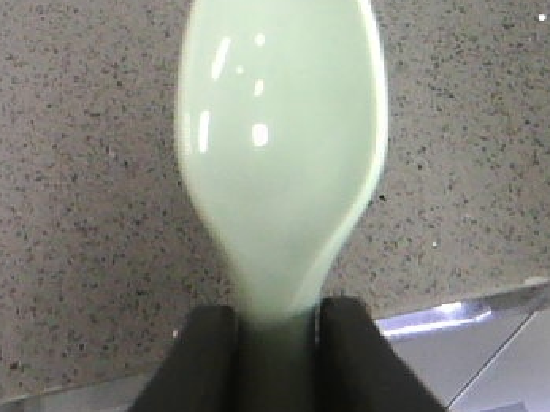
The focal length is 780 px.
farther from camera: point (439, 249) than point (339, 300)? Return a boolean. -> True
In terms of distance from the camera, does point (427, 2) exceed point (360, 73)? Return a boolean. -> True
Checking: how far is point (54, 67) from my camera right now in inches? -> About 13.8in
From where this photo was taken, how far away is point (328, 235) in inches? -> About 4.6in
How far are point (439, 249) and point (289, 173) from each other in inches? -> About 7.9in
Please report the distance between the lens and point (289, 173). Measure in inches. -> About 4.8in
